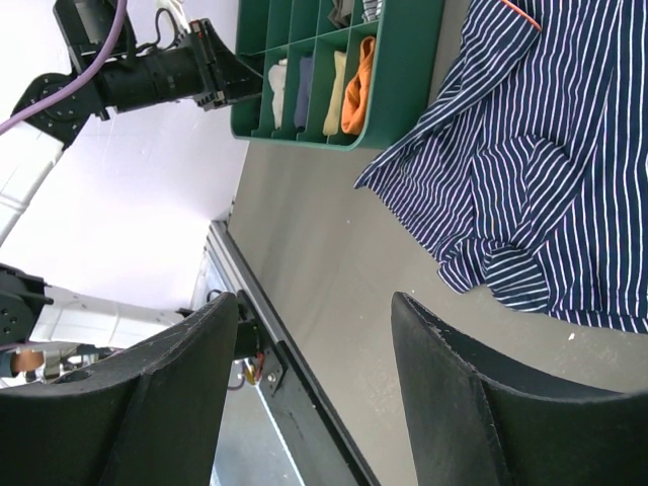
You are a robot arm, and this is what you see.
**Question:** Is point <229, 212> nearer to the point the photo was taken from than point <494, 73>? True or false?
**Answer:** false

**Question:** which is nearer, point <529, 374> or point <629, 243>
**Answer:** point <529, 374>

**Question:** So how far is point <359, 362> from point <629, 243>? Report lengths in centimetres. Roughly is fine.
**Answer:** 32 cm

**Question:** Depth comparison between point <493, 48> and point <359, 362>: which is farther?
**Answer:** point <359, 362>

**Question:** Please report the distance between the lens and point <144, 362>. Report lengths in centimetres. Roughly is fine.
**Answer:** 8 cm

